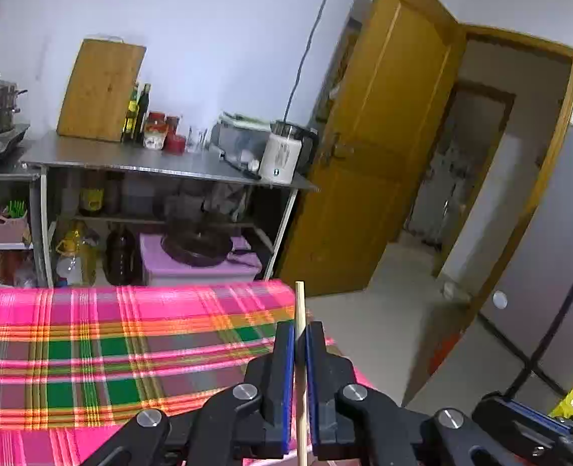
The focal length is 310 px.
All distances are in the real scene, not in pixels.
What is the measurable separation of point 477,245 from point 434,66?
5.850 feet

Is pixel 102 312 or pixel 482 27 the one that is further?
pixel 482 27

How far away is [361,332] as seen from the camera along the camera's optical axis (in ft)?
5.635

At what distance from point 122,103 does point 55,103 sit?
34.8 cm

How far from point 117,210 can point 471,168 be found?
3670 mm

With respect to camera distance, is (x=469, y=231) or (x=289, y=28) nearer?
(x=289, y=28)

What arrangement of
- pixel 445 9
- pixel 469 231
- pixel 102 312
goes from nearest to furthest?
pixel 102 312 < pixel 445 9 < pixel 469 231

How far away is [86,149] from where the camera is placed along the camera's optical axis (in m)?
0.970

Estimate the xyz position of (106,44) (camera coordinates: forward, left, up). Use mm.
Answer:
(982, 782, 822)

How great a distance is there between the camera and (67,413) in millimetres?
230

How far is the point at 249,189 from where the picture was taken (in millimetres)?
1610

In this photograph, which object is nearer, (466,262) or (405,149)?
(405,149)

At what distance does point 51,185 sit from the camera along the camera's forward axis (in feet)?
3.115

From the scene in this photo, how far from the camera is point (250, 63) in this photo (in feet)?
4.519

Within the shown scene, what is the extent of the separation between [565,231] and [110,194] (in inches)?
69.67

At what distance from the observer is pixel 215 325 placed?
0.457 m

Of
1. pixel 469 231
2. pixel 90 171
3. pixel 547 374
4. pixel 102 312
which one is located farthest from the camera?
pixel 469 231

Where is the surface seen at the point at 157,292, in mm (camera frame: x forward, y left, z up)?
(480, 217, -98)

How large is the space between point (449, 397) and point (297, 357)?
4.072ft

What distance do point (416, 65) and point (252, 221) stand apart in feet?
4.093

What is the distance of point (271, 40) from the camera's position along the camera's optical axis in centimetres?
136.2

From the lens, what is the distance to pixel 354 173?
155.6 centimetres

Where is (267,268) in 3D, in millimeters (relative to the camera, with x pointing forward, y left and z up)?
(1464, 89, -169)
